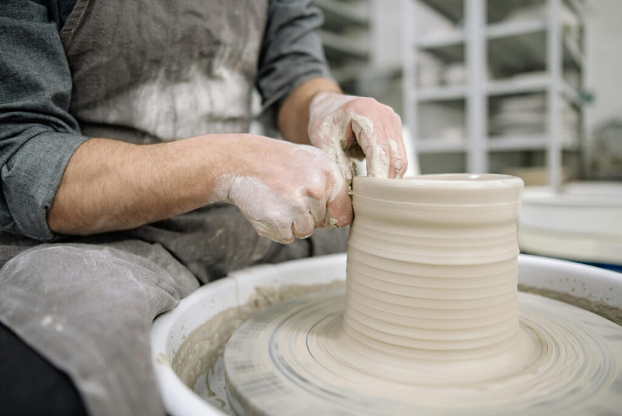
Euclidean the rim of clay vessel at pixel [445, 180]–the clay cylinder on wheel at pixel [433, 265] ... 0.079 metres
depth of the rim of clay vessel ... 0.542 metres
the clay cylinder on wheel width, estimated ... 0.148 metres
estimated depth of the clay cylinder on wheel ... 0.519 metres
